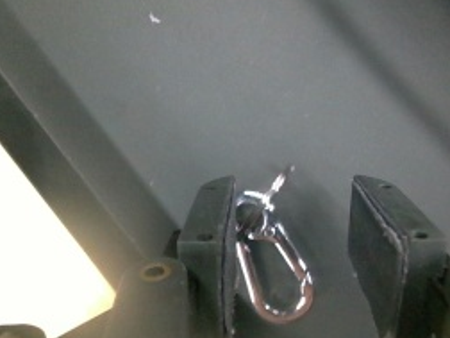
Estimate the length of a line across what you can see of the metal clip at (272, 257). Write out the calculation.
Actual size ≈ 4.6 cm
Endpoints: (262, 194), (283, 321)
Size in pixels = √((283 − 262)² + (321 − 194)²) = 129 px
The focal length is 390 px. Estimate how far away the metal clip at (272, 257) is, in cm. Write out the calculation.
Distance = focal length × actual size / size in pixels = 390 × 4.6 / 129 = 13.9 cm
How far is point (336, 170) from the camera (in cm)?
13.9
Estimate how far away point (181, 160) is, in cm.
14.0
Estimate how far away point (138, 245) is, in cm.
14.0
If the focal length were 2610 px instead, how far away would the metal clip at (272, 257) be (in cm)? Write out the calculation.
Distance = focal length × actual size / size in pixels = 2610 × 4.6 / 129 = 93.1 cm
